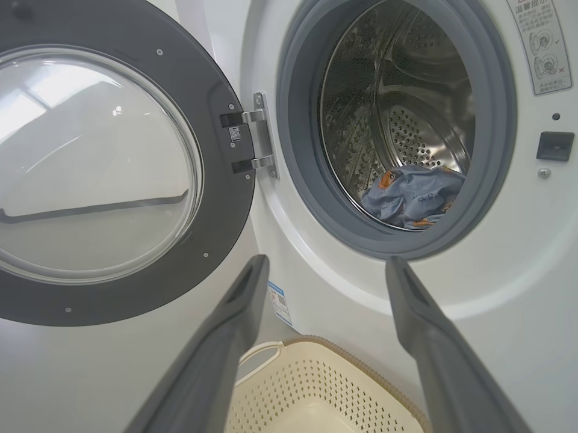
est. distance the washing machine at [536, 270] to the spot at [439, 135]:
506 millimetres
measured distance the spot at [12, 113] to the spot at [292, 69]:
373 millimetres
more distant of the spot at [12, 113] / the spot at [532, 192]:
the spot at [12, 113]
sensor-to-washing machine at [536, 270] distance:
240 millimetres
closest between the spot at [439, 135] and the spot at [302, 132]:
the spot at [302, 132]
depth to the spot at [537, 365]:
254 millimetres
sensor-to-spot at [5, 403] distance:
644 millimetres
